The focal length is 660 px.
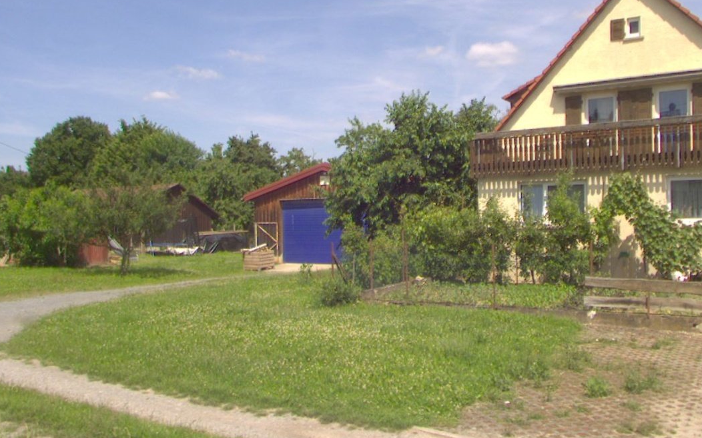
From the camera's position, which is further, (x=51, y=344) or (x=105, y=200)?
(x=105, y=200)

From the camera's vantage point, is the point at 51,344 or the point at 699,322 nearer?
the point at 51,344

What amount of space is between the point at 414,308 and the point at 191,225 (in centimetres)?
3558

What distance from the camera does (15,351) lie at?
394 inches

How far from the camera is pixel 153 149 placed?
58368mm

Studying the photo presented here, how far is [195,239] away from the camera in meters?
40.4

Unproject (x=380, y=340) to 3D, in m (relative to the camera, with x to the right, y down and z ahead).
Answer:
(0.44, 1.75, 9.78)

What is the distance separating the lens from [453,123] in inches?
1013

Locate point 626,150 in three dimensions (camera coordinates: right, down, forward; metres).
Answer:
(7.73, -1.86, 18.37)

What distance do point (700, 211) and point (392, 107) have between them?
1268 centimetres

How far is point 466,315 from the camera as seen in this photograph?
41.1 feet

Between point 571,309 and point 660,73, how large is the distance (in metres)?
10.1

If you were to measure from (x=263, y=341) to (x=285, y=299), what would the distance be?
5.39 metres

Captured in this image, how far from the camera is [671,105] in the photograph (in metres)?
20.1

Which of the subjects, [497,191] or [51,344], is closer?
[51,344]

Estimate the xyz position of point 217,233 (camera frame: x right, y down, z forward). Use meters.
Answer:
(-9.41, 1.00, 46.18)

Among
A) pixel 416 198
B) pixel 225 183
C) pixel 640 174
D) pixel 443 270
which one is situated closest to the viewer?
pixel 640 174

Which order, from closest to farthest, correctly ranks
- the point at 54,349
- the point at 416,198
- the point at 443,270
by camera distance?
1. the point at 54,349
2. the point at 443,270
3. the point at 416,198

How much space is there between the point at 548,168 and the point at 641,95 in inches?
151

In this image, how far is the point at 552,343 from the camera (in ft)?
32.7

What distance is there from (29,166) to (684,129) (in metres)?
61.6

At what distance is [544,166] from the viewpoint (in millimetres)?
19694

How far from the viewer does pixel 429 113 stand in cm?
2652
